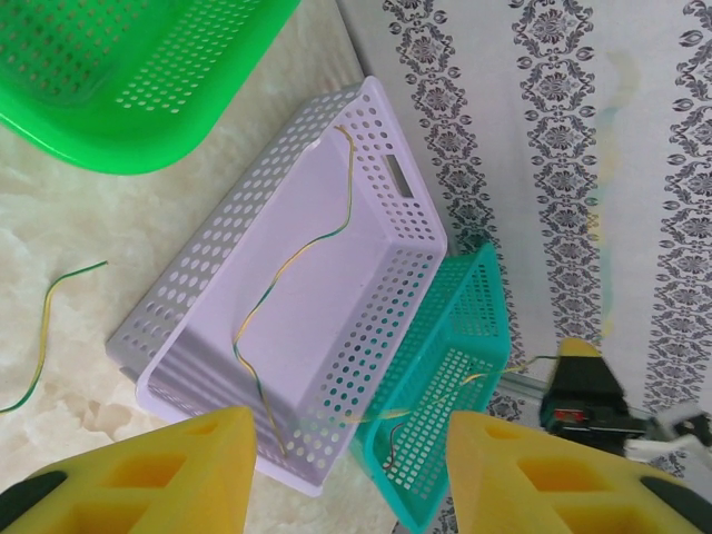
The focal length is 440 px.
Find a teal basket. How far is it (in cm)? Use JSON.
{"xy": [456, 339], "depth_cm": 78.4}
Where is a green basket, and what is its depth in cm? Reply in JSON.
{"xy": [115, 83], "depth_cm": 30.2}
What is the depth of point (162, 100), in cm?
27.5
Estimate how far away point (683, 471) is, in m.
0.714
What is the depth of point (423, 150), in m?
0.593
